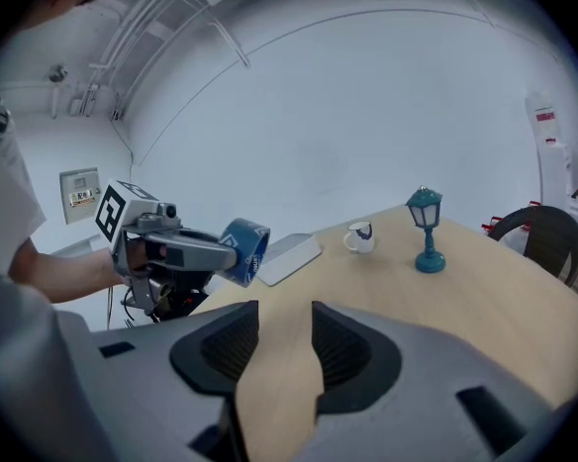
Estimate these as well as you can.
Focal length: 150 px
Which one is more in the foreground, the blue roll at (243, 250) or the surface at (307, 160)? Answer in a sentence. -> The blue roll at (243, 250) is closer to the camera.
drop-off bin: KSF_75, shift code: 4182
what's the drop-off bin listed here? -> the drop-off bin is KSF_75.
So how far is the blue roll at (243, 250) from the surface at (378, 172)? Answer in a sentence. -> They're about 89.6 cm apart.
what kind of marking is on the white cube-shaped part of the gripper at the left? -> it has a bold black and white square pattern, like a printed tracking marker.
What's the depth of the surface at (365, 108) in this frame? Answer in a sentence. -> I'd say 66.7 cm.
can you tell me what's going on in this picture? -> a hand-held gripper on the left holds a blue roll over a light wooden table with a mug and a small teal lamp post on it, seen from another gripper's camera.
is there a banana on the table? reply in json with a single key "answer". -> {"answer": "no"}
